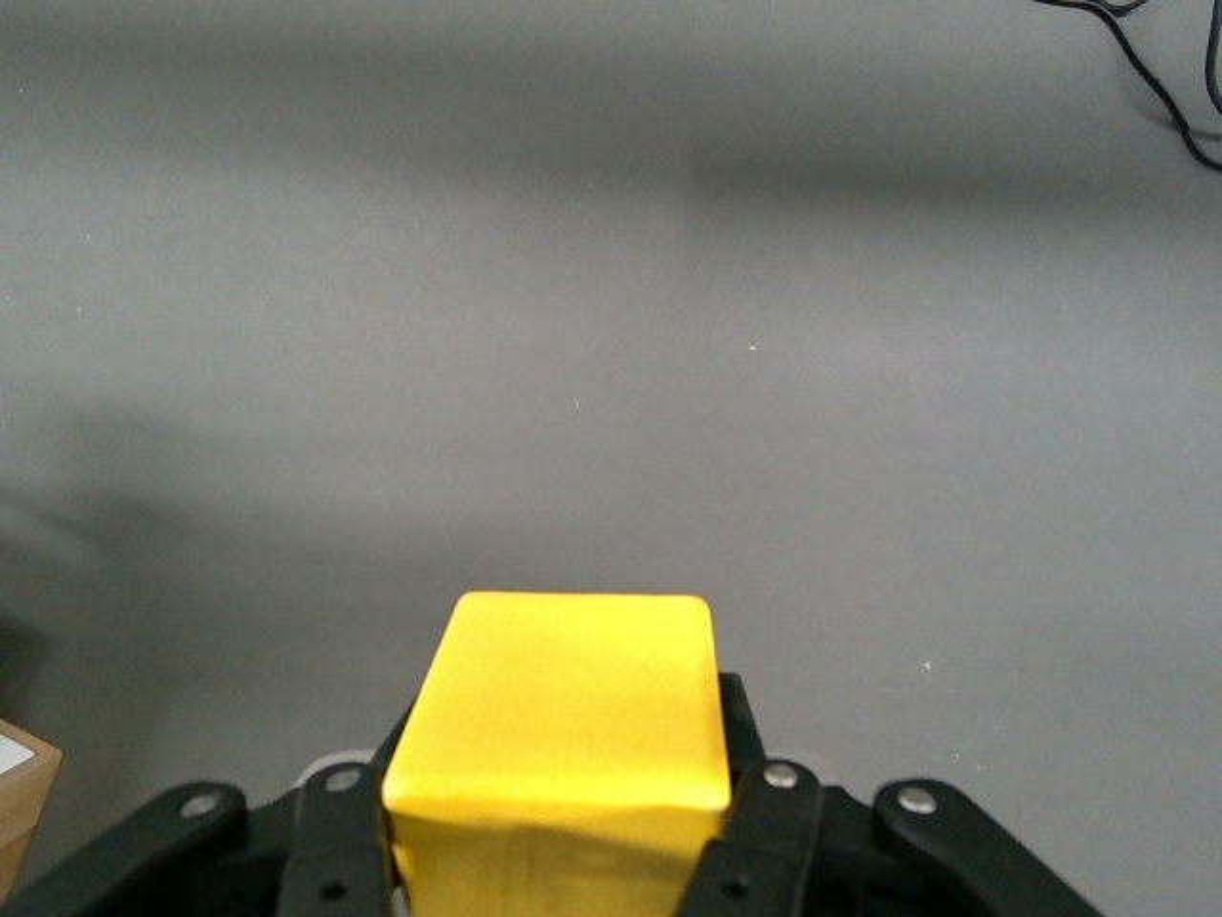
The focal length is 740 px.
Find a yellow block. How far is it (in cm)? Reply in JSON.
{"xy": [558, 784], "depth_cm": 10.6}
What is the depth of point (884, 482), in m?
0.51
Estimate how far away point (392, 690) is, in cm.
57.3
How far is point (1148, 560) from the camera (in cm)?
49.9
